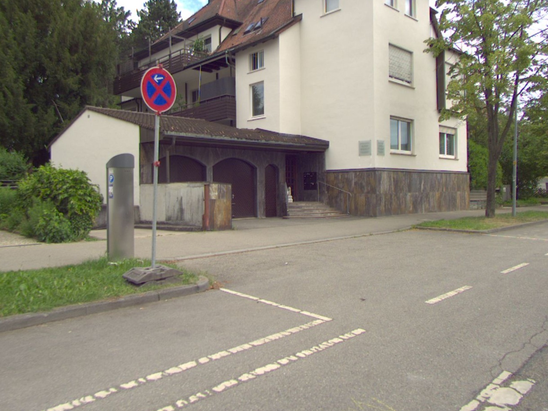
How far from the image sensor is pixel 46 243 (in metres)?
9.48

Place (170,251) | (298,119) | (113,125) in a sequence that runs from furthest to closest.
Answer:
(298,119)
(113,125)
(170,251)

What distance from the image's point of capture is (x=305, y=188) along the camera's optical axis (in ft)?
71.2

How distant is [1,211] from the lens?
12512 mm

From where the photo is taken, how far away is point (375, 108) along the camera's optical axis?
1912 centimetres

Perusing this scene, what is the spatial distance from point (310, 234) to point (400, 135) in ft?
32.9

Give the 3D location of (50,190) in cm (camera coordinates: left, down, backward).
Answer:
(559, -35, -1063)

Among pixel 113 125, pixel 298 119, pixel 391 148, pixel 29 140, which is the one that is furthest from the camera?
pixel 29 140

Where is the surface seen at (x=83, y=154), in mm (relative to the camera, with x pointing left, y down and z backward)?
(8221, -2118, -18451)

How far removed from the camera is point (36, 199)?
1065 centimetres

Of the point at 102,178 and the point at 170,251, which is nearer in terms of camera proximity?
the point at 170,251

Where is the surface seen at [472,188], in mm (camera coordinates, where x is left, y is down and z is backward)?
(-10887, -921, -26132)

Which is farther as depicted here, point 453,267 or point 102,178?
point 102,178

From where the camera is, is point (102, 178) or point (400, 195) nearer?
point (102, 178)

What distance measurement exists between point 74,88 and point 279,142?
14.2 meters

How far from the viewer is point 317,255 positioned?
9.73 meters

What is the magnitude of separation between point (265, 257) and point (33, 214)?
5.59 meters

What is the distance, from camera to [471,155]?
86.7ft

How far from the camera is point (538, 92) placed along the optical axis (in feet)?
59.2

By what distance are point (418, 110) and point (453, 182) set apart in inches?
184

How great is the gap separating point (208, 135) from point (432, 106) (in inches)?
495

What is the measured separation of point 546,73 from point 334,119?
26.1 ft

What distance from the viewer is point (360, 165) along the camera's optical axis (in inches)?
777
